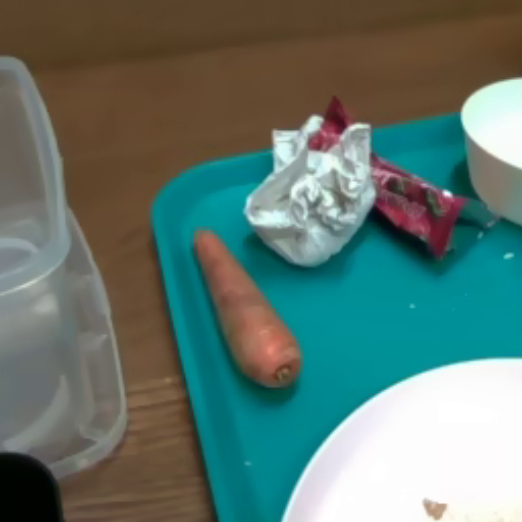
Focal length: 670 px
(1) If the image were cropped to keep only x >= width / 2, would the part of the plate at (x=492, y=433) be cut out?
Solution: no
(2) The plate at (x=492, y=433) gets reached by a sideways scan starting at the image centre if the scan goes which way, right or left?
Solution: right
